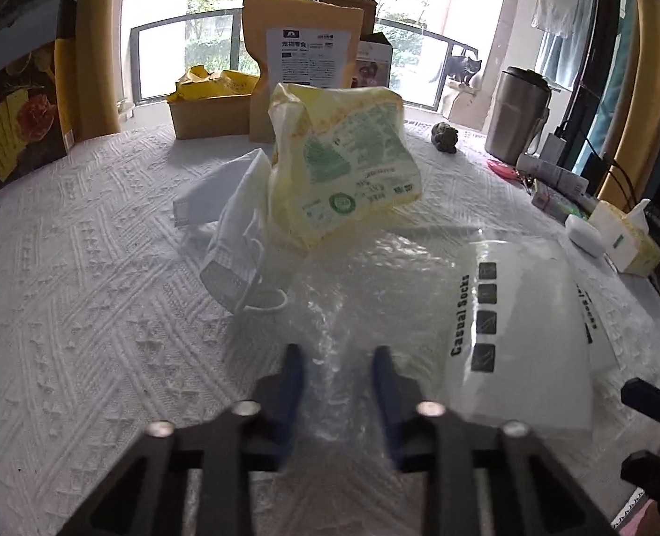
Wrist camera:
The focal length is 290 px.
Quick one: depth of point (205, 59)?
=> 1.498 m
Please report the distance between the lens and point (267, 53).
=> 0.242 m
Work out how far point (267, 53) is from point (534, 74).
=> 0.391 m
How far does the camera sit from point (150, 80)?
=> 1.489 m
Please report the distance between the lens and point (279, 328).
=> 0.140 m
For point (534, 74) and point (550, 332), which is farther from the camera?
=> point (534, 74)
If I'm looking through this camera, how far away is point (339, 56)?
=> 0.270 m
